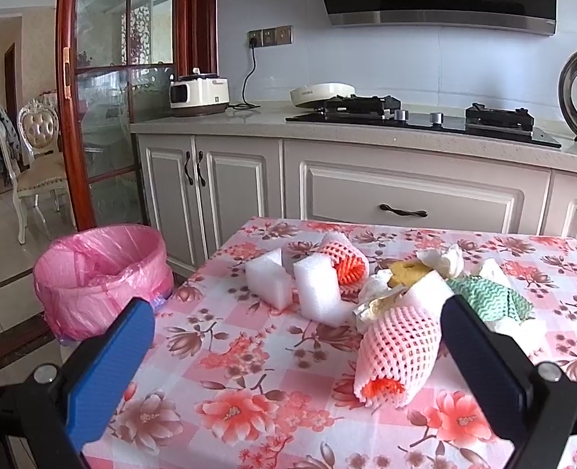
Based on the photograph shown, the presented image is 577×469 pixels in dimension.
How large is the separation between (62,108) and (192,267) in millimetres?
904

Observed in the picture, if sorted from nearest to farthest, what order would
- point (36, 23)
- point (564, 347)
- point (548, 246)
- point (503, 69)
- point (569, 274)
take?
point (564, 347) → point (569, 274) → point (548, 246) → point (503, 69) → point (36, 23)

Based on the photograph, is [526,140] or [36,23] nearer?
[526,140]

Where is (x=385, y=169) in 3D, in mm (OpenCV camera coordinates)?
(250, -163, 852)

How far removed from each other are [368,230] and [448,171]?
25.4 centimetres

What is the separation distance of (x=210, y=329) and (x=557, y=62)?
139.3 cm

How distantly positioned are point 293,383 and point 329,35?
142.2 centimetres

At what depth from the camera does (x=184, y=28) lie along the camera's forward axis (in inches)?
61.04

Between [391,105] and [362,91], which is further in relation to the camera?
[362,91]

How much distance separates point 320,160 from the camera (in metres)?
0.95

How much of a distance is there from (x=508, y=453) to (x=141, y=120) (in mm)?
1823

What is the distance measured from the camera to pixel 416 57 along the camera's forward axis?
1176 millimetres

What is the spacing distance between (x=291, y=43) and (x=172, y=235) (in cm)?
103.3

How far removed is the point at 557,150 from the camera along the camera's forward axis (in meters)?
0.59

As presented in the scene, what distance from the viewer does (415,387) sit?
0.985ft

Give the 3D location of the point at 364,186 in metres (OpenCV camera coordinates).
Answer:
(0.203, -0.126, 0.903)

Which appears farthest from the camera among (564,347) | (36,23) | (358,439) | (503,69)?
(36,23)

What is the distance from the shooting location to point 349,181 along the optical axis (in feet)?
3.02

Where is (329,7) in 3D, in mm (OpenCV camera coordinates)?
(157, -895, 1150)

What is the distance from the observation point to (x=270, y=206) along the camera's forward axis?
1.11m

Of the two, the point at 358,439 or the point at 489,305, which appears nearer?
the point at 358,439

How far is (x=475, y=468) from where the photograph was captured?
0.23 metres

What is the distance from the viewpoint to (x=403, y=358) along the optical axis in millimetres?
308
